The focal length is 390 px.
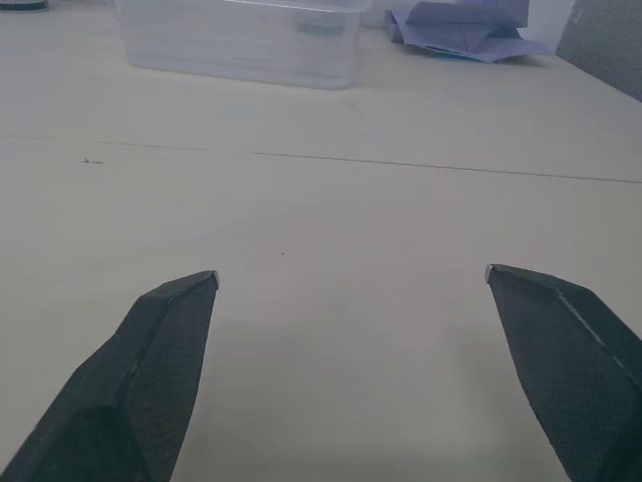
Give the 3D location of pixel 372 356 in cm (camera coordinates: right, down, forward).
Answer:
(1.5, 3.5, 11.6)

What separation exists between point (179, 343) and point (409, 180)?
0.16 metres

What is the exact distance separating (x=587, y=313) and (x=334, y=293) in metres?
0.08

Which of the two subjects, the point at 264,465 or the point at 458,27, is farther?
the point at 458,27

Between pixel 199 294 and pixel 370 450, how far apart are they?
0.06m

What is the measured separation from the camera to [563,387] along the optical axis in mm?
72

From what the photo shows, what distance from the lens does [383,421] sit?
0.10 metres

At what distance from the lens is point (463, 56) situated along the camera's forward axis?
43.6 centimetres

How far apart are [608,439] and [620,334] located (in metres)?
0.02

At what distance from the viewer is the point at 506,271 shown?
94mm

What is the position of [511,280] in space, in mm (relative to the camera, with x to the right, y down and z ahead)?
(45, 10, 92)

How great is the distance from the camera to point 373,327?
4.89 inches

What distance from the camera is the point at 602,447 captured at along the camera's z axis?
63 mm

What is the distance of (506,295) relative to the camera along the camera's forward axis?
0.307ft

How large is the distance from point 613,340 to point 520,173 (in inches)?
7.28

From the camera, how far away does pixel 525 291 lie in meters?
0.09

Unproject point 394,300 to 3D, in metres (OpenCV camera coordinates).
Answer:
(0.025, 0.021, 0.134)

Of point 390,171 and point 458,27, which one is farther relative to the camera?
point 458,27

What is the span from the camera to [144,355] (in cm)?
6.3

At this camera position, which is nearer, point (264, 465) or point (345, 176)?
point (264, 465)

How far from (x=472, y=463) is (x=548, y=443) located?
18mm

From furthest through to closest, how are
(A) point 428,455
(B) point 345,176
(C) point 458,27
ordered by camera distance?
(C) point 458,27
(B) point 345,176
(A) point 428,455

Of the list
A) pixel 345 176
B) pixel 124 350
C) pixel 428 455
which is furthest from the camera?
pixel 345 176
